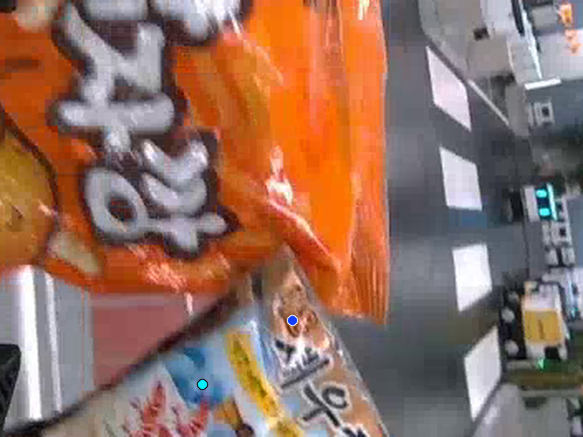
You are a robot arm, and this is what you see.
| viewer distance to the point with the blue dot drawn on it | 22.2 cm |
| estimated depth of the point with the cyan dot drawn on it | 21.7 cm |
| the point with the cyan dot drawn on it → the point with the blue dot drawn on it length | 3.6 cm |
